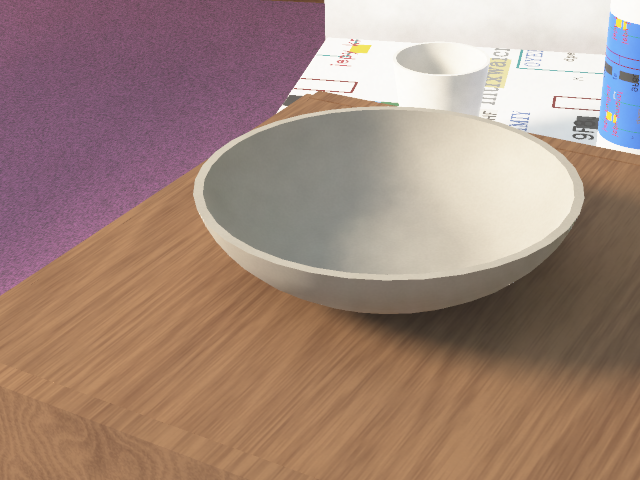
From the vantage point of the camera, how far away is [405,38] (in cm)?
144.3

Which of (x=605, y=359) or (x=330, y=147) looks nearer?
(x=605, y=359)

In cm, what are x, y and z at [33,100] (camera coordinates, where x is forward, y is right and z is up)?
(338.5, -79.5, 38.7)

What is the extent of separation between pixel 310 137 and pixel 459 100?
665 millimetres

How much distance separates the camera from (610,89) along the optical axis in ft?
3.419

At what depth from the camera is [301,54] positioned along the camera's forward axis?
3669mm

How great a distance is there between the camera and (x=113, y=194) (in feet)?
9.405

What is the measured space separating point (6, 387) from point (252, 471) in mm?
79

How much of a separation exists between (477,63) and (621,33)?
0.149 meters

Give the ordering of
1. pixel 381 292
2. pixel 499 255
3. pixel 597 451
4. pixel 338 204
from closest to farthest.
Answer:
1. pixel 597 451
2. pixel 381 292
3. pixel 499 255
4. pixel 338 204

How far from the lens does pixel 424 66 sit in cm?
113.7

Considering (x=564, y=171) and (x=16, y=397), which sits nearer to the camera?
(x=16, y=397)

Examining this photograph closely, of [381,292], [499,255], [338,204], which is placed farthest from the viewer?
[338,204]

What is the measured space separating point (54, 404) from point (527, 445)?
4.99 inches

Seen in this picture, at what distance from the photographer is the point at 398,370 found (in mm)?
343

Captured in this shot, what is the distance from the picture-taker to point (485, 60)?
3.604 feet

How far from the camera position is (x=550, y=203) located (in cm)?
38.9

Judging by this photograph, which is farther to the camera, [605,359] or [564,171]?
[564,171]

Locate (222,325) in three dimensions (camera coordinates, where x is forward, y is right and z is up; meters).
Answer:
(0.365, -0.029, -0.026)

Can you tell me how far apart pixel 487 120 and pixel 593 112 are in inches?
32.64

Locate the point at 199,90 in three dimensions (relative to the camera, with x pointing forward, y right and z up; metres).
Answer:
(3.429, -0.339, 0.420)

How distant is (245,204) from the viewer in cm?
40.3

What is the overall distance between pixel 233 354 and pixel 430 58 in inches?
32.30
